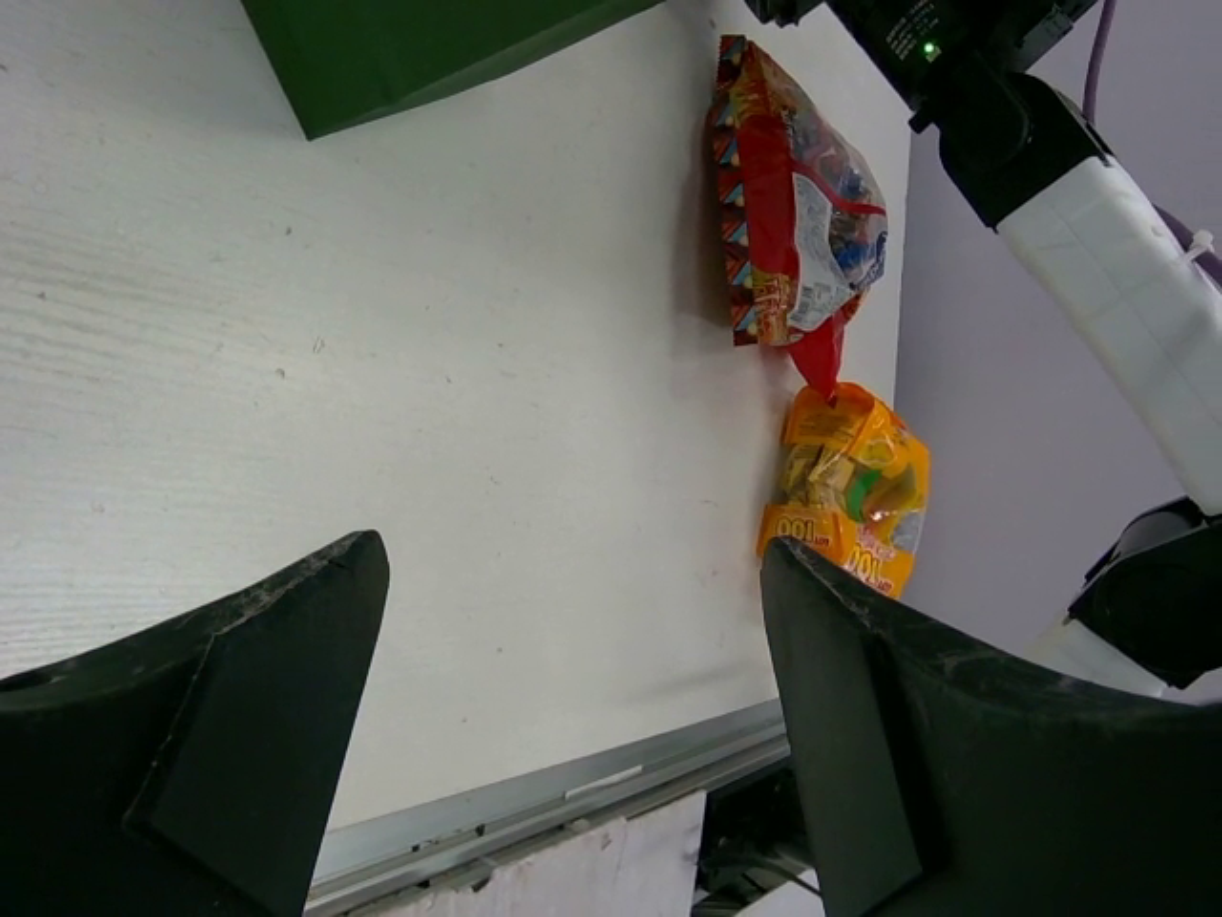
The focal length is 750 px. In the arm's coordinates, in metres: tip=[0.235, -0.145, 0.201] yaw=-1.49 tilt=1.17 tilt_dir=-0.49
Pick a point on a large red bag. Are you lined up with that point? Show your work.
Large red bag: at (793, 201)
Spot straight below the gripper: (178, 512)
Offset right in the picture ≈ 0.322 m
Offset up in the picture ≈ 0.179 m
Picture right, in the arm's axes = (cos(yaw), sin(yaw)) = (cos(-1.49), sin(-1.49)) = (0.081, -0.997)
Picture up, in the arm's axes = (-sin(yaw), cos(yaw)) = (0.997, 0.081)
Move = offset right × picture right + offset up × picture up = 0.322 × (0.081, -0.997) + 0.179 × (0.997, 0.081) = (0.205, -0.307) m
Target = tip + move = (0.235, -0.145) + (0.205, -0.307) = (0.440, -0.452) m
Length of the move = √(0.205² + (-0.307)²) = 0.369 m
Lined up (within 0.02 m)? 0.369 ≥ 0.02, so no
